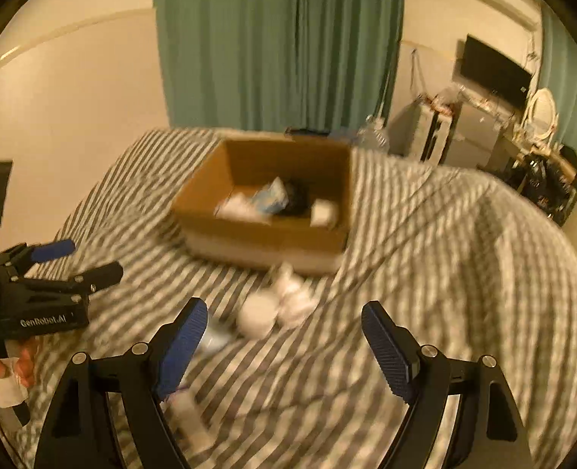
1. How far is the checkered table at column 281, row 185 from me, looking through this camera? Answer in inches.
Checkered table not found.
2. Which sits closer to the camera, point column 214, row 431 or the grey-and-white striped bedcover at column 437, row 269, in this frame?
point column 214, row 431
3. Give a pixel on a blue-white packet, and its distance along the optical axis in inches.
column 271, row 196, 14.5 inches
